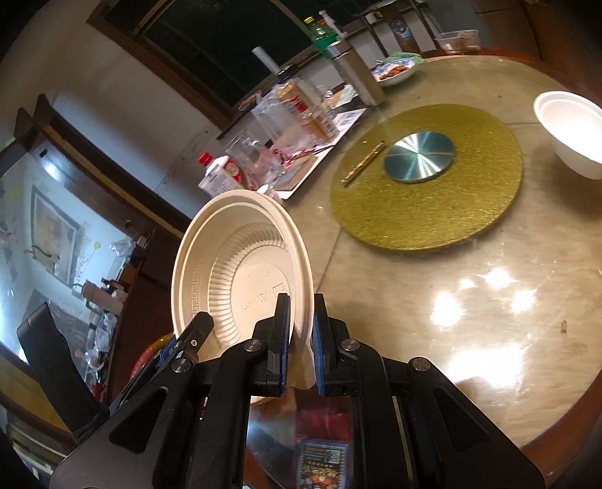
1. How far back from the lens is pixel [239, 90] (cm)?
132.2 centimetres
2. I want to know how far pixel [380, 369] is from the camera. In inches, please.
2.5 inches
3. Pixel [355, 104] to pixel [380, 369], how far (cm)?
64.1 centimetres
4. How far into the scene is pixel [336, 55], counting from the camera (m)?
0.375 metres
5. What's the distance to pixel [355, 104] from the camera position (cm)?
52.9 centimetres
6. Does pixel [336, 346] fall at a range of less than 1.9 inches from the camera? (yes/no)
no
